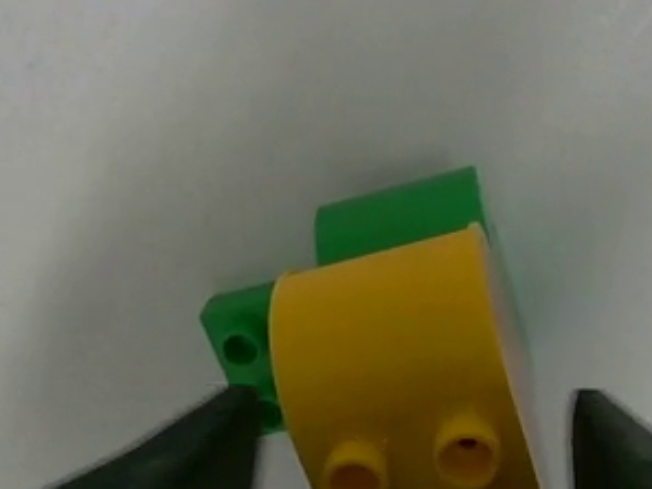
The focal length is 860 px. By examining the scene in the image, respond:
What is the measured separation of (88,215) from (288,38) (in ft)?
0.183

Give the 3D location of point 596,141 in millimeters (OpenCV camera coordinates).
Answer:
(52, -20, 162)

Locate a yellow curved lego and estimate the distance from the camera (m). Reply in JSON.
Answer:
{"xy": [420, 430], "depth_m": 0.114}

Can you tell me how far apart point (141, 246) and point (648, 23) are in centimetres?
10.9

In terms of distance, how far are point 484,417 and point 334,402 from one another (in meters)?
0.020

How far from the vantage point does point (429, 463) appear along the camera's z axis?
0.115 meters

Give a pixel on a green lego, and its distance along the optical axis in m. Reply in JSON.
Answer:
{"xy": [396, 222], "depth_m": 0.153}

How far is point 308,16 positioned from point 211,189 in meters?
0.039

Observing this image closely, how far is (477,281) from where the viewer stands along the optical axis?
0.115 meters

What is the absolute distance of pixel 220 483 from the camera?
0.126 meters

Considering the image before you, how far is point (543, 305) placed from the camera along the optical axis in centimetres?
17.6

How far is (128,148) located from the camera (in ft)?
0.577

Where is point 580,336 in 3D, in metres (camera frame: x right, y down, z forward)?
(0.054, 0.020, 0.178)

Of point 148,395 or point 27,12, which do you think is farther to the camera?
point 148,395

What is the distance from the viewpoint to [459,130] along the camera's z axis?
16.5 cm

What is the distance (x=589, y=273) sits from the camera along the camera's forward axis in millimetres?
172

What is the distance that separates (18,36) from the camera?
17.1 cm

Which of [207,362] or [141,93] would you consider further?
[207,362]
